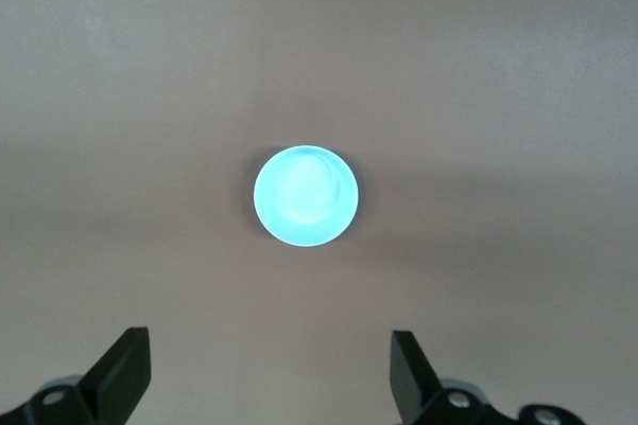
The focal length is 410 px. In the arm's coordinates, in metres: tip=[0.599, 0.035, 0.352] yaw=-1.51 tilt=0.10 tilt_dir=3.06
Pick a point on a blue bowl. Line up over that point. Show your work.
Blue bowl: at (306, 186)
Going straight down, the gripper lands at: (293, 178)
Gap right in the picture ~ 0.016 m
Gap up in the picture ~ -0.010 m
Picture right, in the arm's axes = (cos(yaw), sin(yaw)) = (cos(-1.51), sin(-1.51)) = (0.061, -0.998)
Picture up, in the arm's axes = (-sin(yaw), cos(yaw)) = (0.998, 0.061)
Move = gap right * picture right + gap up * picture up = 0.016 * (0.061, -0.998) + (-0.010) * (0.998, 0.061) = (-0.009, -0.017) m
Target = tip + move = (0.599, 0.035) + (-0.009, -0.017) = (0.590, 0.018) m
Length of the move = sqrt((-0.009)**2 + (-0.017)**2) = 0.019 m
Already lined up (within 0.02 m)? 0.019 < 0.02, so yes
